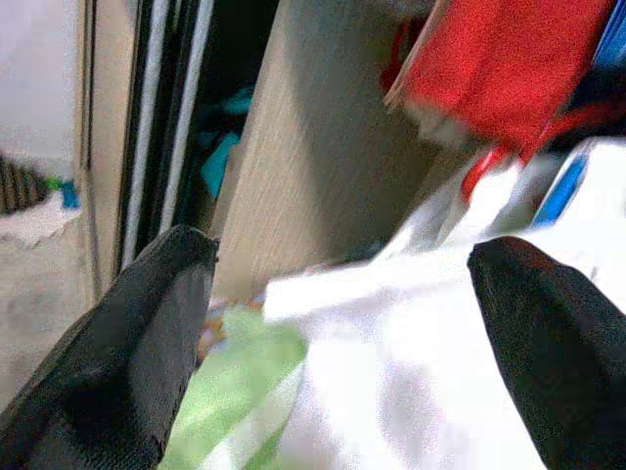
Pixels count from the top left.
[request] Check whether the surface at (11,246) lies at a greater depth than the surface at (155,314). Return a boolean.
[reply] True
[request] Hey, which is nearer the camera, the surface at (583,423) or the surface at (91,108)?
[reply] The surface at (583,423) is nearer the lens.
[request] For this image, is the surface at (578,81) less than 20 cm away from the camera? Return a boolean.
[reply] True
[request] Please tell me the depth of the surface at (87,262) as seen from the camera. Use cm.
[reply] I'd say 96.3 cm.
